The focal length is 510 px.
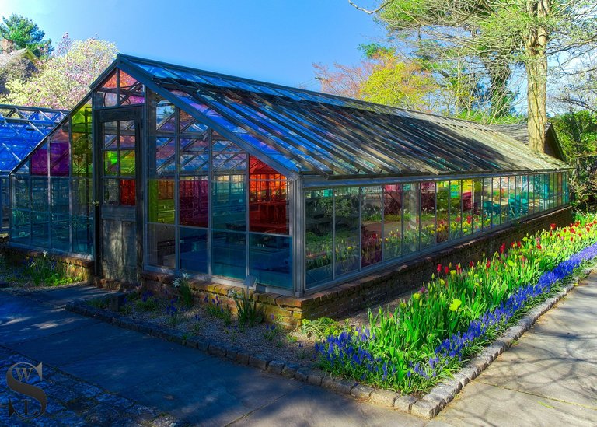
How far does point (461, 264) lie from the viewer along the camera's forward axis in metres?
11.0

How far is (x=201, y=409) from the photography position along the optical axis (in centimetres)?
462

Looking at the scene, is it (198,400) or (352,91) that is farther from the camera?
(352,91)

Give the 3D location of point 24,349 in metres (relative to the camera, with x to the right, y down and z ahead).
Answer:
(-3.33, 1.65, 6.18)

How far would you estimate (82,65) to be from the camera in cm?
2653

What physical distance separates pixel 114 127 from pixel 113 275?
2.66 m

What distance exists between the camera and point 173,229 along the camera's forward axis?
809 centimetres

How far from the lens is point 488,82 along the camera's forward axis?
24.4 metres

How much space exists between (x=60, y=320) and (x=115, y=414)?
3.42 meters

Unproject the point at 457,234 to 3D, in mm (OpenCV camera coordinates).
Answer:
(3506, 463, 11203)

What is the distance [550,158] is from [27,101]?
2456cm

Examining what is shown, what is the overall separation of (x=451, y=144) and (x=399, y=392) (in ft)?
33.2

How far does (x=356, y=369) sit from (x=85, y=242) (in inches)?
267

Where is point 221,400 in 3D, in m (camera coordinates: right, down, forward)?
(-0.73, 1.76, 4.78)

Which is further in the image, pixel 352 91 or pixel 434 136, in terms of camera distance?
pixel 352 91

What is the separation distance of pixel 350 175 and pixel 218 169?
77.2 inches

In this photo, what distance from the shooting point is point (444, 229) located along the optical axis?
418 inches

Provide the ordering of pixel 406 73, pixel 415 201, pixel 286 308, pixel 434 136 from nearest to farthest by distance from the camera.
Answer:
1. pixel 286 308
2. pixel 415 201
3. pixel 434 136
4. pixel 406 73

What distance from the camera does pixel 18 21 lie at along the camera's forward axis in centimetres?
5069

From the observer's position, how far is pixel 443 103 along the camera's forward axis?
1043 inches

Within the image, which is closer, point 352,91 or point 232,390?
point 232,390

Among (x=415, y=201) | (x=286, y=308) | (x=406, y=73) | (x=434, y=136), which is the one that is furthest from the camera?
(x=406, y=73)

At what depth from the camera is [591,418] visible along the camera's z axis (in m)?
4.36
